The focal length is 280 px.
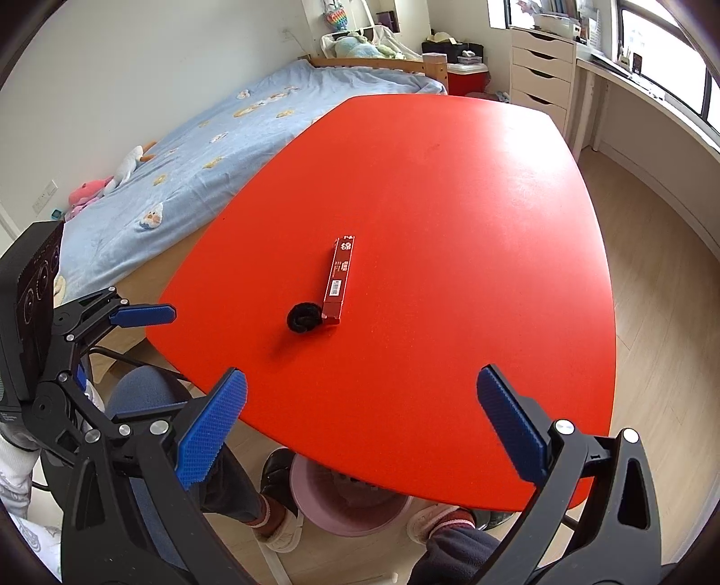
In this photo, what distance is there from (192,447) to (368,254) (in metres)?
0.24

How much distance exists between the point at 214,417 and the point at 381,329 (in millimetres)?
166

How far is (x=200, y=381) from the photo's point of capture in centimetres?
23.1

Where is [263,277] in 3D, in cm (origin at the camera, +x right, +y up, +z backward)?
(-10.4, 1.5, -28.9)

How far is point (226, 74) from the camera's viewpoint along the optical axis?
1139mm

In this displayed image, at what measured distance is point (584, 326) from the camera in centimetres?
18.7

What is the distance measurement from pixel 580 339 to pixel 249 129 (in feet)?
3.50

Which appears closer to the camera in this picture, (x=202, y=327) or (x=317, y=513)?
(x=202, y=327)

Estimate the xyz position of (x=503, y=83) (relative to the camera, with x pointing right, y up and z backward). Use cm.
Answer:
(105.2, 152.1, -137.8)

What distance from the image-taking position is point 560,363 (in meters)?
0.18

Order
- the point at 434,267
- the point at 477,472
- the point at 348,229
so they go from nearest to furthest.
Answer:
the point at 477,472
the point at 434,267
the point at 348,229

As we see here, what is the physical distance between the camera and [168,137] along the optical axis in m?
1.12

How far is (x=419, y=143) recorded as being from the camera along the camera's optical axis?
1.296ft

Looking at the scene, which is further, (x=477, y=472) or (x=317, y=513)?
(x=317, y=513)

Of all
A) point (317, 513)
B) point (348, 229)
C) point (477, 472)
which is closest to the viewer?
point (477, 472)

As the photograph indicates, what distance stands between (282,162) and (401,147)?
208 millimetres

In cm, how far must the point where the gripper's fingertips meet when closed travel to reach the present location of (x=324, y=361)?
10.1

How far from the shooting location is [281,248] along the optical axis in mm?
310

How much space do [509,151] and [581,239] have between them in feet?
0.65

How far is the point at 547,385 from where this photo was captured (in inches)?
6.76

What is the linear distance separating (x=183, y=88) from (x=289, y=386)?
179.7 centimetres

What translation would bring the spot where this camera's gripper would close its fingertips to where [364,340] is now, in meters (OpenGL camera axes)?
(0.003, -0.003, -0.098)

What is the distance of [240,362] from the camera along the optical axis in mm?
236

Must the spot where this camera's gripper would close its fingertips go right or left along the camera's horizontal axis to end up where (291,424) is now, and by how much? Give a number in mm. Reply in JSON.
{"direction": "left", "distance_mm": 55}

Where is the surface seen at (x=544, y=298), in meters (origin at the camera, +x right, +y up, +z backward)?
(0.169, -0.006, -0.213)

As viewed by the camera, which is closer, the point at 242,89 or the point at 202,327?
the point at 202,327

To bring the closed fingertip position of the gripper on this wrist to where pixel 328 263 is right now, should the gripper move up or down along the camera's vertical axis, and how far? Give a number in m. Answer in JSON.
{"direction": "up", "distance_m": 0.065}
